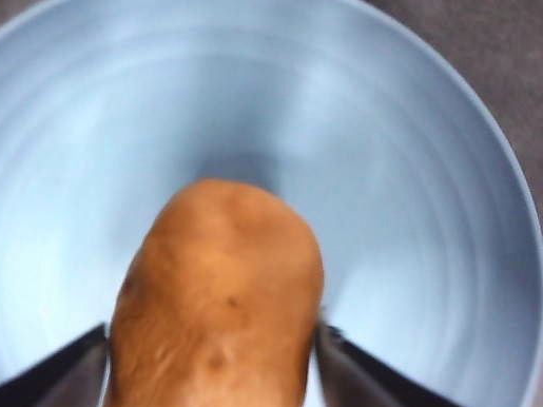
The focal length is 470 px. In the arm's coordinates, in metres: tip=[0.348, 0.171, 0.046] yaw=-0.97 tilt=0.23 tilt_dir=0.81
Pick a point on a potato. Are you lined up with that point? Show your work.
Potato: at (212, 329)
Going straight down, the gripper lands at: (213, 335)
Offset right in the picture ≈ 0.001 m
Offset up in the picture ≈ 0.012 m
Picture right, in the arm's axes = (cos(yaw), sin(yaw)) = (cos(-0.97), sin(-0.97)) = (0.565, -0.825)
Picture up, in the arm's axes = (-sin(yaw), cos(yaw)) = (0.825, 0.565)
Move = offset right × picture right + offset up × picture up = 0.001 × (0.565, -0.825) + 0.012 × (0.825, 0.565) = (0.010, 0.006) m
New position = tip + move = (0.348, 0.171) + (0.010, 0.006) = (0.358, 0.177) m
Length of the move = √(0.010² + 0.006²) = 0.012 m
Lined up (within 0.02 m)? 0.012 < 0.02, so yes
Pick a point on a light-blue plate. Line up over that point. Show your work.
Light-blue plate: at (4, 201)
Going straight down, the gripper lands at: (213, 335)
Offset right in the picture ≈ -0.068 m
Offset up in the picture ≈ 0.035 m
Picture right, in the arm's axes = (cos(yaw), sin(yaw)) = (cos(-0.97), sin(-0.97)) = (0.565, -0.825)
Picture up, in the arm's axes = (-sin(yaw), cos(yaw)) = (0.825, 0.565)
Move = offset right × picture right + offset up × picture up = -0.068 × (0.565, -0.825) + 0.035 × (0.825, 0.565) = (-0.010, 0.076) m
New position = tip + move = (0.348, 0.171) + (-0.010, 0.076) = (0.338, 0.247) m
Length of the move = √((-0.010)² + 0.076²) = 0.077 m
Lined up already (within 0.02 m)? 0.077 ≥ 0.02, so no
